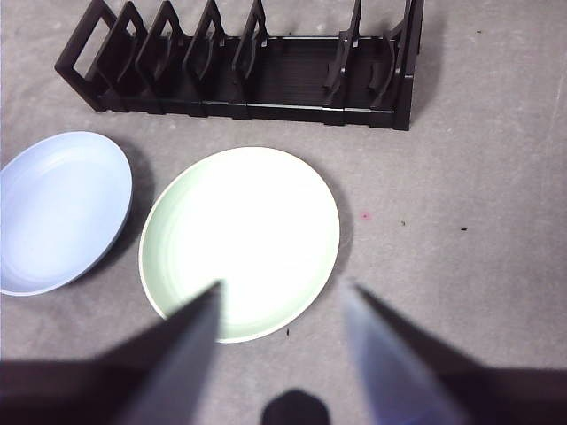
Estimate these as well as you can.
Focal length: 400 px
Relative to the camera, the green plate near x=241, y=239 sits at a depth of 409 millimeters.
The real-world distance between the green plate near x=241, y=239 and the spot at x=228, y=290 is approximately 54 millimeters.
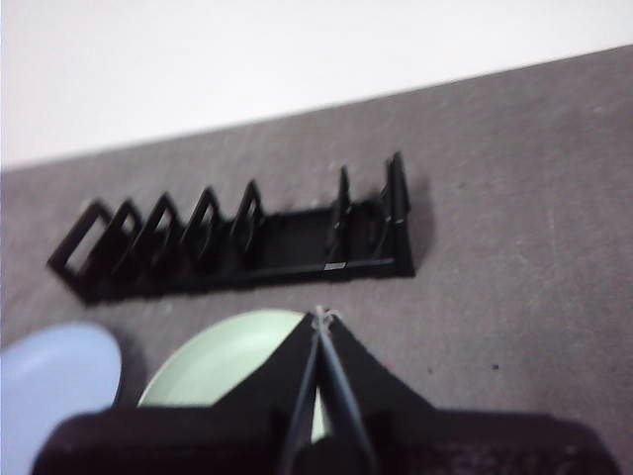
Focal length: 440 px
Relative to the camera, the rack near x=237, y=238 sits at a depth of 482 millimeters.
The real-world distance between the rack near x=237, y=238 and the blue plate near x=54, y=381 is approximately 243 millimeters.
